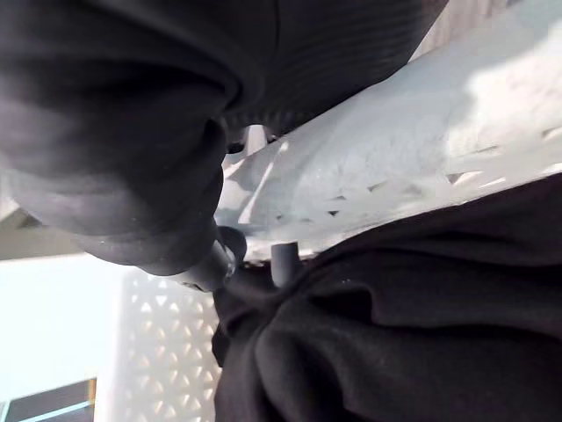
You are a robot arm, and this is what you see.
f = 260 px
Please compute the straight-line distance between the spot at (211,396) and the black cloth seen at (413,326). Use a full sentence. The estimated distance from the black cloth seen at (413,326) to the spot at (211,396) is 6.7 in.
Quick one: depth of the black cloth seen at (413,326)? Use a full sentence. Seen from the camera, the black cloth seen at (413,326) lies at a depth of 3.4 in.
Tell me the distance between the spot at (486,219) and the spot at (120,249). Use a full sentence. The vector from the spot at (486,219) to the spot at (120,249) has a length of 4.5 in.
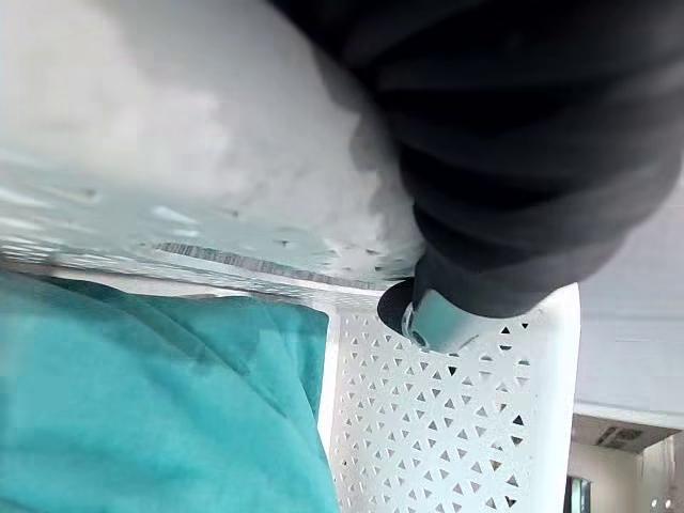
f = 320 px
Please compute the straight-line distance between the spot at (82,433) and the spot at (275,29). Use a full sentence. The estimated distance from the spot at (275,29) to the spot at (82,433) is 5.0 in.
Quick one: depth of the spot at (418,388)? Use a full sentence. Seen from the camera, the spot at (418,388) lies at a depth of 8.0 in.
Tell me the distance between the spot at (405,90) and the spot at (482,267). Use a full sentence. The vector from the spot at (405,90) to the spot at (482,267) has a length of 1.3 in.
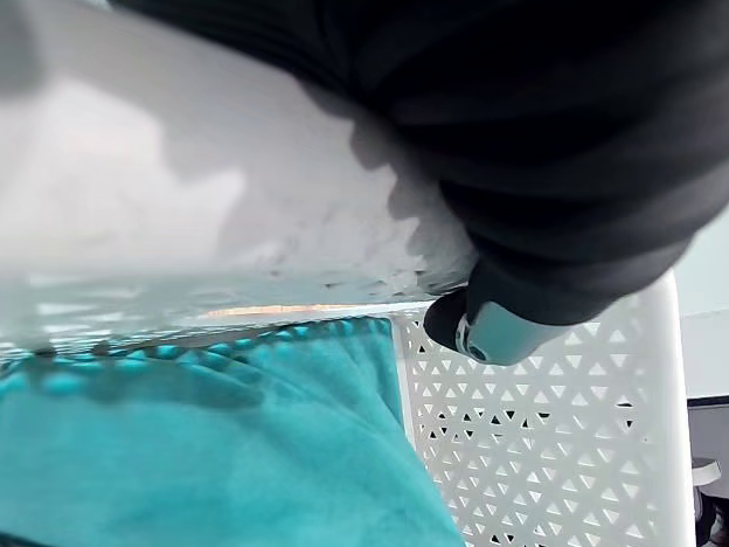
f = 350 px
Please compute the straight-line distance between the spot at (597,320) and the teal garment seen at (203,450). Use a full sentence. The estimated distance from the teal garment seen at (203,450) to the spot at (597,320) is 7.1 in.
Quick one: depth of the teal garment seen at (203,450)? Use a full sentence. Seen from the camera, the teal garment seen at (203,450) lies at a depth of 4.9 in.
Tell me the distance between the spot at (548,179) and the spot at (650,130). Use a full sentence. The vector from the spot at (548,179) to the spot at (650,130) has a length of 0.5 in.
